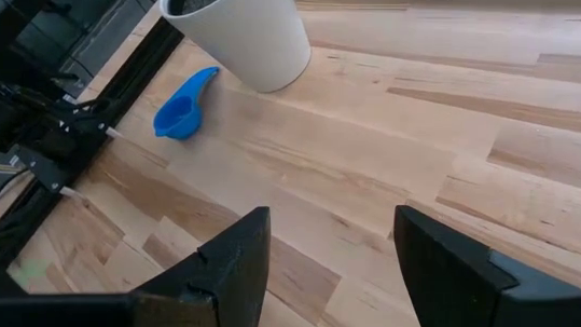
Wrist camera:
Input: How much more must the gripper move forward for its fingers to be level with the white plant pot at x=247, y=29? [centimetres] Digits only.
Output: 26.8
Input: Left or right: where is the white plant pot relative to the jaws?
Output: left
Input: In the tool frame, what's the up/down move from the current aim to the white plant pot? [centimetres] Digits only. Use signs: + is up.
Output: +5.6
